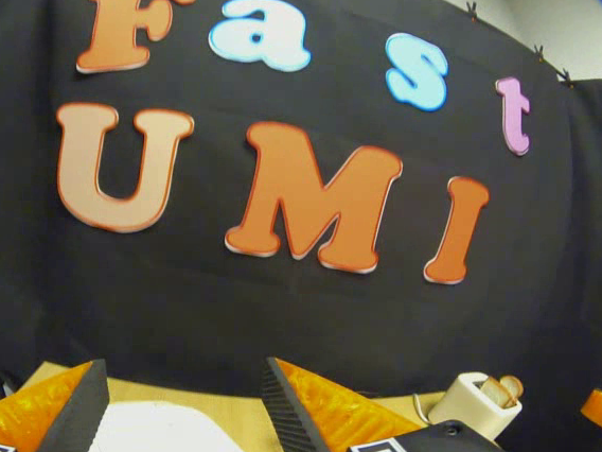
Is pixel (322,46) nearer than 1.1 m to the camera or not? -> yep
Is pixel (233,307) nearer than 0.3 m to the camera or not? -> nope
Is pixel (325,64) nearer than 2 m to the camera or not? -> yep
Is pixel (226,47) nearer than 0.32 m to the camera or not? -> nope
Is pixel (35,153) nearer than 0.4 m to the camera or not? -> nope
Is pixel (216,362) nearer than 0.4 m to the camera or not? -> nope
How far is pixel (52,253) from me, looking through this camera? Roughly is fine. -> It's about 0.68 m away.
